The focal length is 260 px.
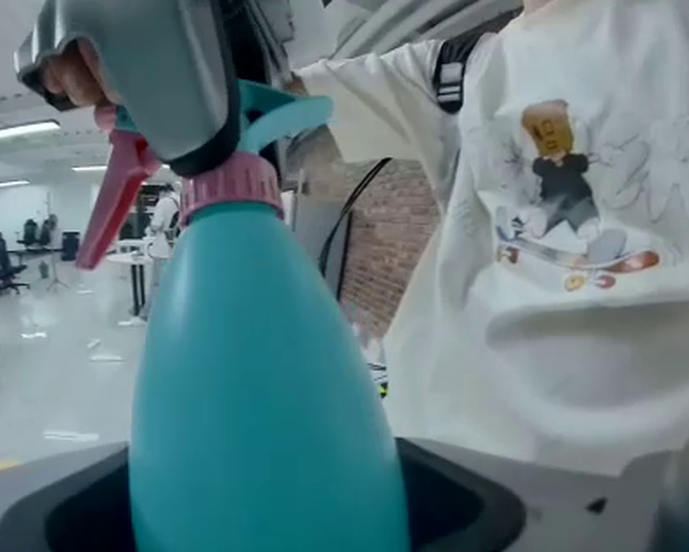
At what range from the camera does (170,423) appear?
0.050 meters

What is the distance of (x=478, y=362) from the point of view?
189 millimetres

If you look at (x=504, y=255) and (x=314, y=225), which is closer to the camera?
(x=504, y=255)

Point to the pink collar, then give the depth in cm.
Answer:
[231,186], 8.6 cm

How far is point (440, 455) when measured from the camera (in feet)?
0.258

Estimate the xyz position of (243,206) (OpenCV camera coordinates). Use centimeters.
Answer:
(-3.5, -2.6, 8.8)

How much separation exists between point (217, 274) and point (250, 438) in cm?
4.8

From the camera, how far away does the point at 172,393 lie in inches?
2.13

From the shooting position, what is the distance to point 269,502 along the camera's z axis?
0.046m

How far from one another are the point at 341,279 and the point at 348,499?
252.8cm

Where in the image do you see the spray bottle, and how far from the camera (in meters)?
[262, 459], 0.050 meters

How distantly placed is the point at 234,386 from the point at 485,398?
0.596ft

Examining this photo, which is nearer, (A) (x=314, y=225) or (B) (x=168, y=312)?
(B) (x=168, y=312)

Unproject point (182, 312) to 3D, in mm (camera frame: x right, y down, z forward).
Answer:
(-46, 10, 65)

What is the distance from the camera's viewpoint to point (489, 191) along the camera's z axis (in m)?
0.231

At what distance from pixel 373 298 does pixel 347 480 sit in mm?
2138

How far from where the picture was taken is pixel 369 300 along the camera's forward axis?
2210 mm

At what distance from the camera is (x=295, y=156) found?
143.74 inches

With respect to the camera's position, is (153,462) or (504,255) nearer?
(153,462)
